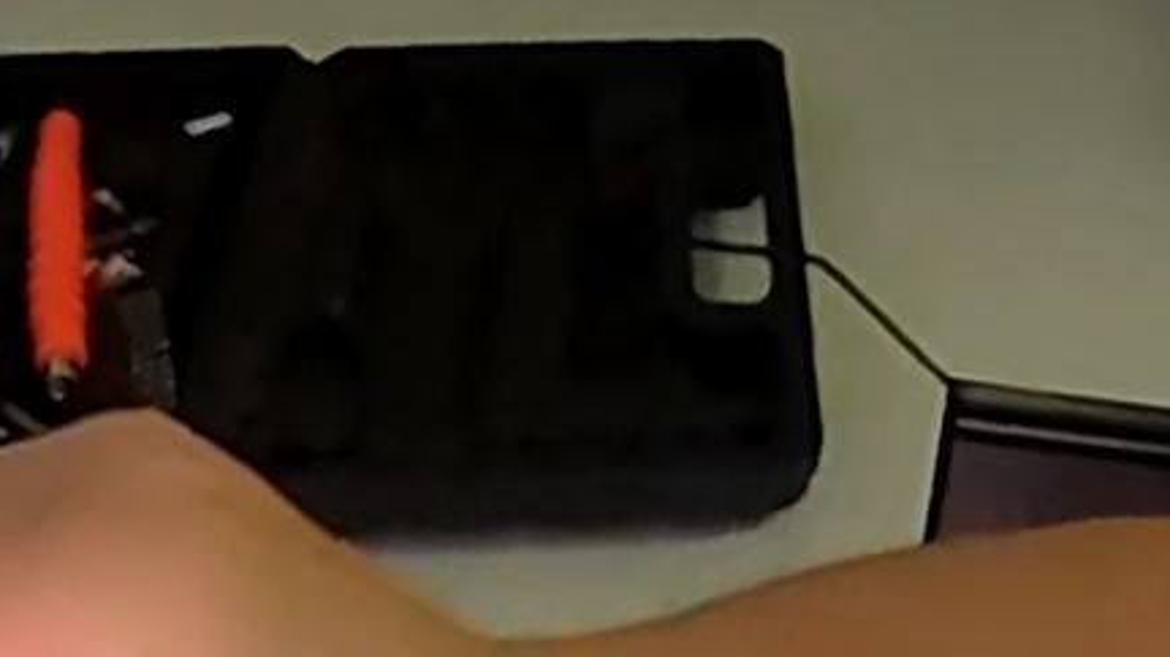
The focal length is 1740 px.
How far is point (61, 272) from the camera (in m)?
0.54
